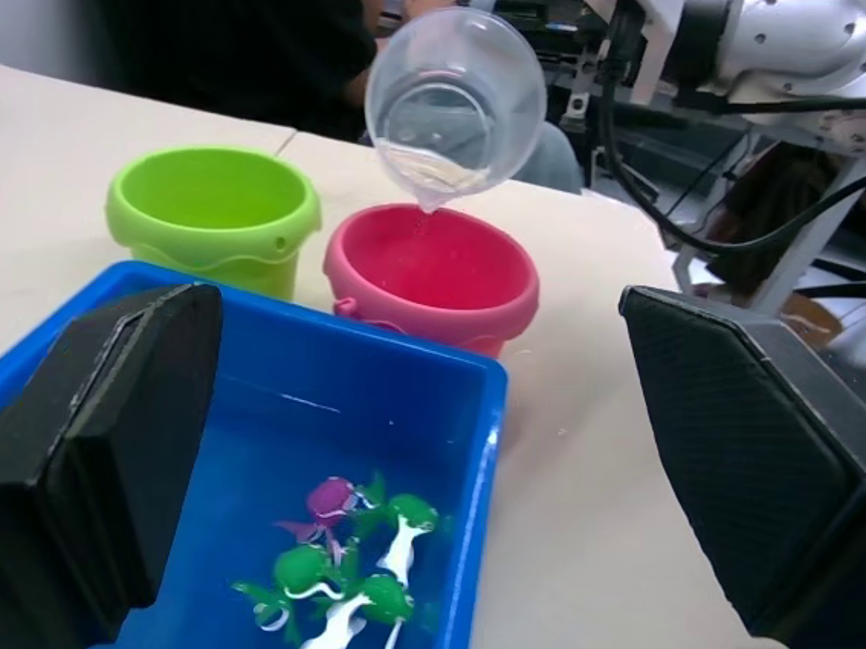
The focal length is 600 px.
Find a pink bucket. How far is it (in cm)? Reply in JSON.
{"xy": [434, 272], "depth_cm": 37.8}
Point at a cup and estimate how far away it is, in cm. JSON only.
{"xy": [454, 103], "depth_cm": 33.4}
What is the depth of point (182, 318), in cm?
7.9
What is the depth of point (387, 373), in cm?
28.9
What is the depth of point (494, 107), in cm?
32.2
